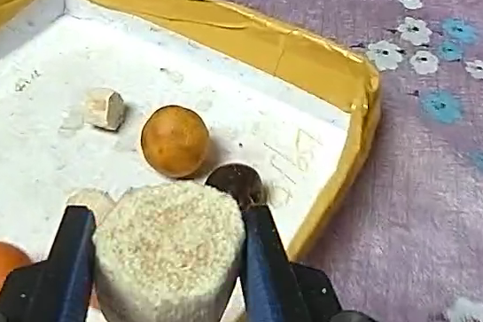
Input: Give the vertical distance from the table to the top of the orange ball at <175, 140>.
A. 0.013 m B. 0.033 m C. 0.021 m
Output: B
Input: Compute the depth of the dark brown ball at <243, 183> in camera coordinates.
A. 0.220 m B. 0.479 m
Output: A
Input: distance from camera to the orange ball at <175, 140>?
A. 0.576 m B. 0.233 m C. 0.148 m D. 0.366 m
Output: B
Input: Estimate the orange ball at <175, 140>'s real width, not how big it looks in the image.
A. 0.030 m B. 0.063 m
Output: A
